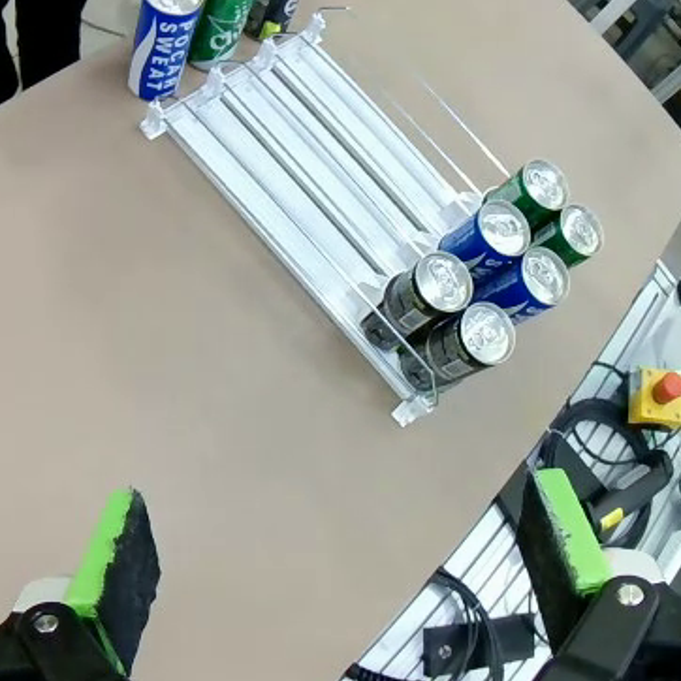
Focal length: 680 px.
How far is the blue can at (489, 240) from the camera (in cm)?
56.7
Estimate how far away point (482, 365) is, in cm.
52.8
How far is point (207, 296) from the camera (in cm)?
60.2
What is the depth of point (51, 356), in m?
0.54
